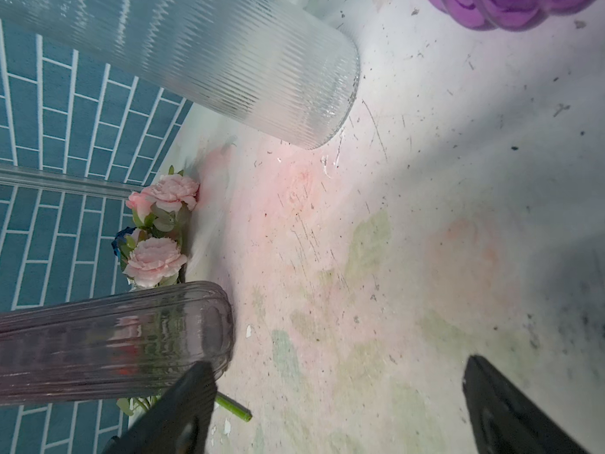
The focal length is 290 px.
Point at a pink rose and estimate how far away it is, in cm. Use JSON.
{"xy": [156, 259], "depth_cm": 40.5}
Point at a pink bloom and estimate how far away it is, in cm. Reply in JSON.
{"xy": [138, 201], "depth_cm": 45.0}
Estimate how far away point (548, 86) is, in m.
0.12
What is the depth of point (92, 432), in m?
0.62
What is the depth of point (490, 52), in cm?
14.3
